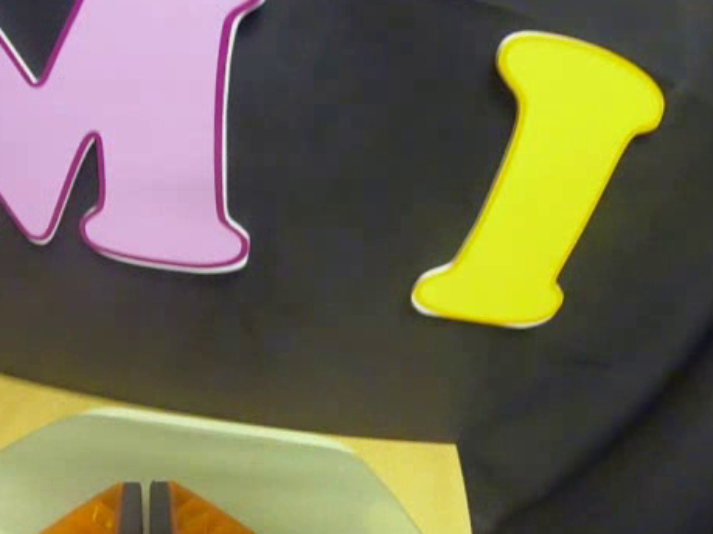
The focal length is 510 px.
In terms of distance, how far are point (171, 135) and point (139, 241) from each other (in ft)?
0.391

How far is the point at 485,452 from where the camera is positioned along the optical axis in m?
0.679

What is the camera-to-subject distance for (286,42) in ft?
1.062

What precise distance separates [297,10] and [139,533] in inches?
13.68

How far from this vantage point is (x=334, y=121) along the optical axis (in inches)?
14.34

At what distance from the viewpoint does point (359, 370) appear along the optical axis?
1.801 feet

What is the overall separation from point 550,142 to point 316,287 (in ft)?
0.851

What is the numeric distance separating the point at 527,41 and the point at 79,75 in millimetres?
342

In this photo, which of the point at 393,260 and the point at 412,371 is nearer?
the point at 393,260

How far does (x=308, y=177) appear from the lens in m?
0.392

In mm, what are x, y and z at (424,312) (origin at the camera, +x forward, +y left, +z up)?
(490, -69, -48)

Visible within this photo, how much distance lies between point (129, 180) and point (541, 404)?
561mm

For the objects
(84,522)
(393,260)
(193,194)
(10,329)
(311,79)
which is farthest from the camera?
(10,329)

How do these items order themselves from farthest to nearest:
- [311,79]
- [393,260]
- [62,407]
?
[62,407] → [393,260] → [311,79]

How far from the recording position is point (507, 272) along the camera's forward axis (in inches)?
18.07

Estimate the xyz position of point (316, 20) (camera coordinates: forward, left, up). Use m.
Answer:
(0.316, 0.011, 0.192)

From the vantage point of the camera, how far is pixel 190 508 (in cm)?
12.4

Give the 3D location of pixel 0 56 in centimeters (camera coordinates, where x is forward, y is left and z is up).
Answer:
(28.8, 25.4, 19.7)

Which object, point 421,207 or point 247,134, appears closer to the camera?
point 247,134

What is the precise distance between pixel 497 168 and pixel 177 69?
260 millimetres

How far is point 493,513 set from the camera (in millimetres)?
749

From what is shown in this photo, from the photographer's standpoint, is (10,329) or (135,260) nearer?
(135,260)

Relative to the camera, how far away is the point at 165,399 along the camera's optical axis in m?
0.603
